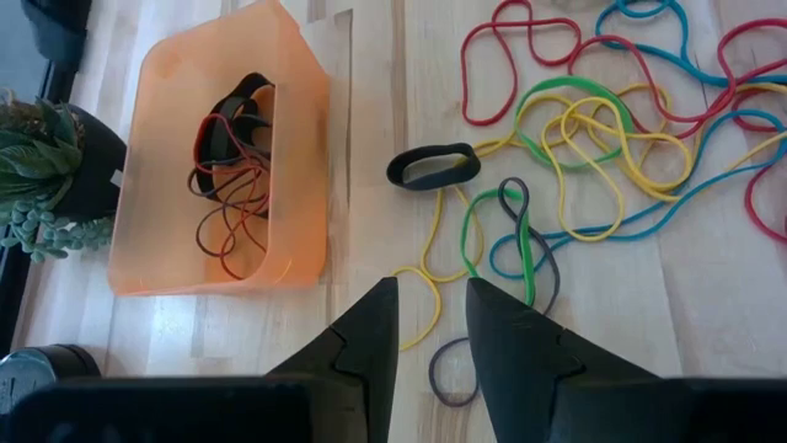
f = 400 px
<question>In the camera view, which way is the translucent orange bin at (198, 63) from the small potted plant at (62, 151): left or right?</question>
<answer>right</answer>
<question>Tell me whether the small potted plant at (62, 151) needs to go down or up in the image to reach the translucent orange bin at (198, 63).</question>
<answer>up</answer>
